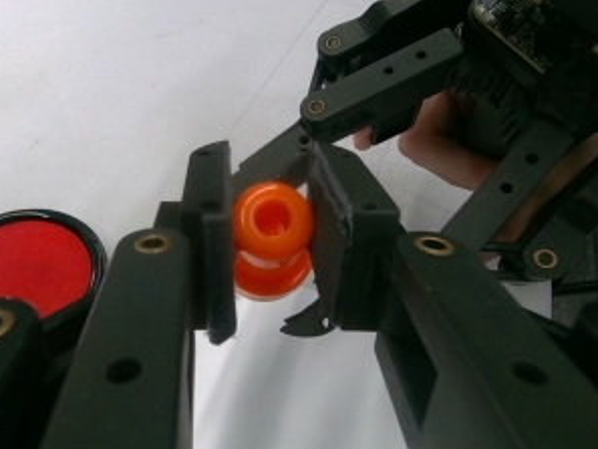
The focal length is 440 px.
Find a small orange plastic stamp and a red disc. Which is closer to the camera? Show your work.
Small orange plastic stamp: at (272, 216), depth: about 10.7 cm
Red disc: at (25, 262), depth: about 18.3 cm
Comparison: 10.7 < 18.3
Closer: small orange plastic stamp
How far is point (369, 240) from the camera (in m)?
0.085
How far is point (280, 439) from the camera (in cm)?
16.9
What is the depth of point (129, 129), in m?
0.255
